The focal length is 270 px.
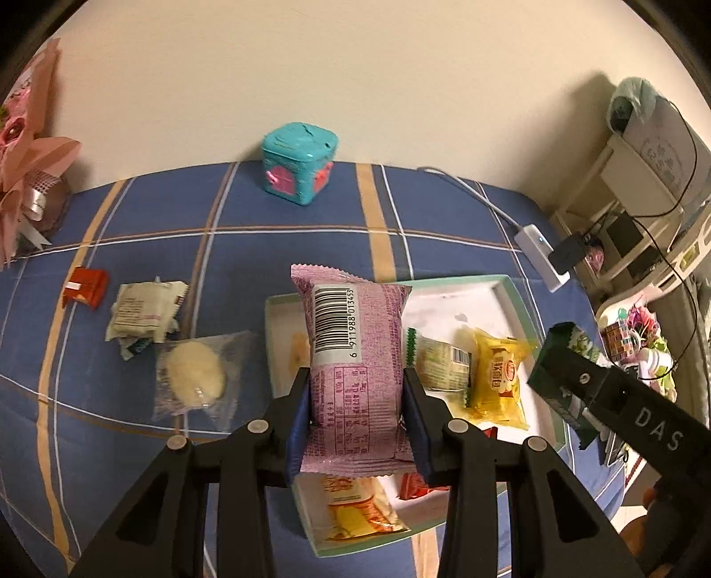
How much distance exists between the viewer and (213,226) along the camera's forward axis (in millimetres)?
298

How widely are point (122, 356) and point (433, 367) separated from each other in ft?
1.042

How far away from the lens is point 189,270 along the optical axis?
0.867ft

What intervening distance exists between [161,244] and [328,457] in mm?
321

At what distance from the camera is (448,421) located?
78 millimetres

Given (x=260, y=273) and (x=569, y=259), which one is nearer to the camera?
(x=260, y=273)

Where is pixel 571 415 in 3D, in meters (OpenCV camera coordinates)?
(0.126, 0.064, 0.111)

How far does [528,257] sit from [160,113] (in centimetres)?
63.1

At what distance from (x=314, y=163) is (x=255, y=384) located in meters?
0.246

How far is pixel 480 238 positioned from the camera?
1.233 ft

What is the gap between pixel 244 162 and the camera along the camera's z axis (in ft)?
1.204

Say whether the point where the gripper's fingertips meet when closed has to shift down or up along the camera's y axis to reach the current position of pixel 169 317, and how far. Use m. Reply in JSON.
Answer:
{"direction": "up", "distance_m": 0.024}

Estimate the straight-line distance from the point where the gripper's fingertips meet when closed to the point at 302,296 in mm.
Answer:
47

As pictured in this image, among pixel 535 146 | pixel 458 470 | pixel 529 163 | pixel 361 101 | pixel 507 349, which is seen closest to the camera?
pixel 458 470

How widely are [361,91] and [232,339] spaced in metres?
0.363

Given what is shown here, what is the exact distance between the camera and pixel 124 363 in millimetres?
202

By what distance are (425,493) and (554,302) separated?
0.353 m

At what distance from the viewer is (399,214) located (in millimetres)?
362

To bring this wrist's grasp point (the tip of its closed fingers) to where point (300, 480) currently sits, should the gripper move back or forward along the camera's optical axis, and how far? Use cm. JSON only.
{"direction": "forward", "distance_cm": 6.0}

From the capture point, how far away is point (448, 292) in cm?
31.0

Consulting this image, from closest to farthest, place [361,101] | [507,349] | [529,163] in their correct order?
[507,349]
[361,101]
[529,163]

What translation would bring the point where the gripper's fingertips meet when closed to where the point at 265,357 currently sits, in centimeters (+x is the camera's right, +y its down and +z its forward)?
(-8.2, 1.4, 11.0)

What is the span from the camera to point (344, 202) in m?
0.354

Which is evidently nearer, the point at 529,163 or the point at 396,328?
the point at 396,328

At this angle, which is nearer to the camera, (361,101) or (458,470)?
(458,470)

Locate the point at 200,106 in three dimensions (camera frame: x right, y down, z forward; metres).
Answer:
(-0.223, -0.287, 0.269)

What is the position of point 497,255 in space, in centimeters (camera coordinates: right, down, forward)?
(21.7, -7.5, 36.9)
